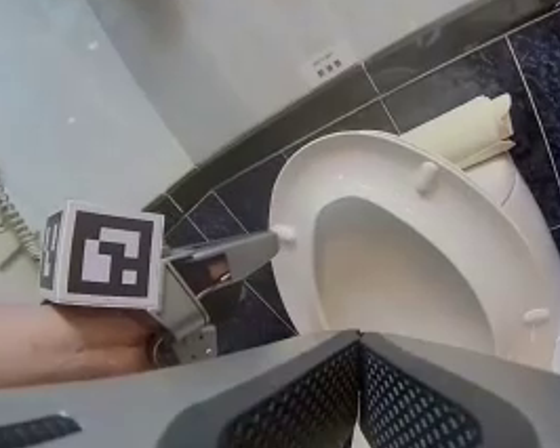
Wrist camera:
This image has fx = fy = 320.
range to point (375, 133) (cm) ... 34.5
range to point (405, 22) (cm) ... 39.9
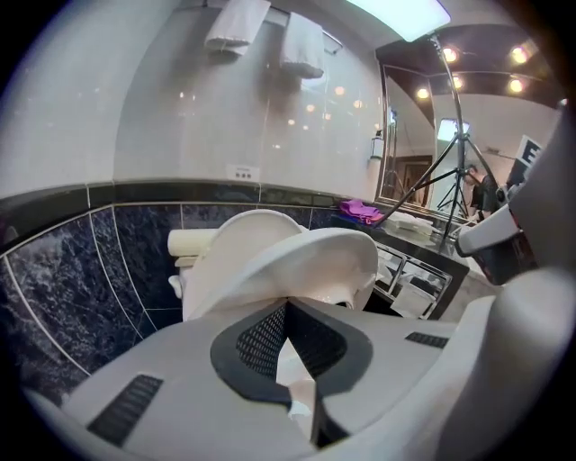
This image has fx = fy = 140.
range to point (198, 323) (cm) ... 6.2
range to point (307, 338) (cm) ... 7.7
